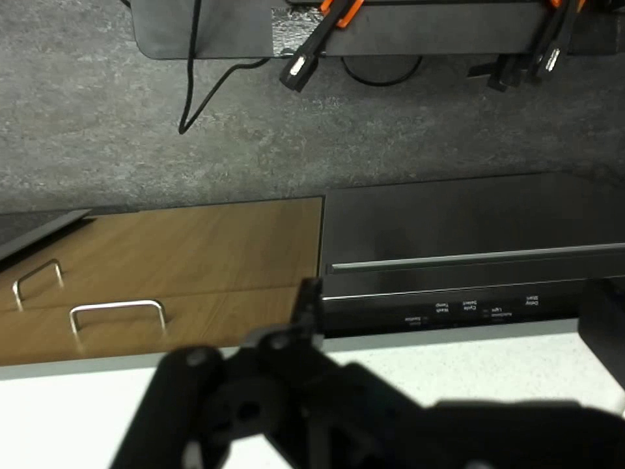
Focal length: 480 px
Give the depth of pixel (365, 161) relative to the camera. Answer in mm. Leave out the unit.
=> 1284
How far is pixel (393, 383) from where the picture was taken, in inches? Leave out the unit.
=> 18.3
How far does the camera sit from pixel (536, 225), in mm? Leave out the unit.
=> 729
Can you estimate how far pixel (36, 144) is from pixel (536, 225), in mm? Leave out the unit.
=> 1255
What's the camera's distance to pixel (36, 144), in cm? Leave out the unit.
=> 133.1
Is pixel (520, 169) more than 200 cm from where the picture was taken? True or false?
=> false
